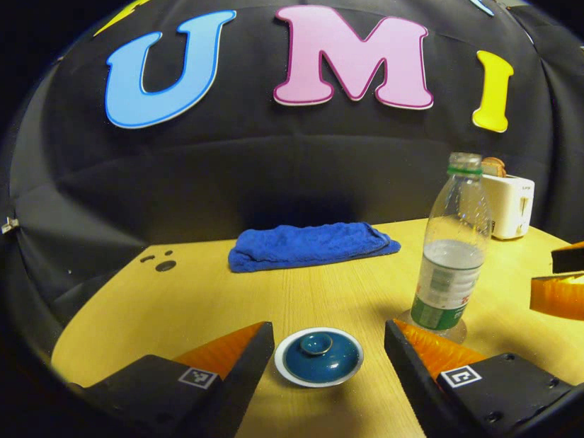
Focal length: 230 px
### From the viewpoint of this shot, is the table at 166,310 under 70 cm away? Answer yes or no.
Yes.

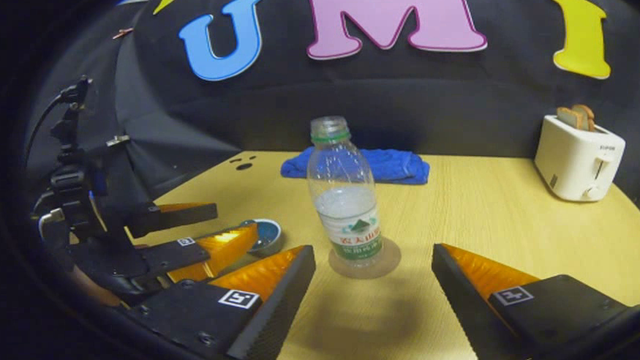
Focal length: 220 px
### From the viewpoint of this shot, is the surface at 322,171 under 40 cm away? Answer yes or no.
Yes.

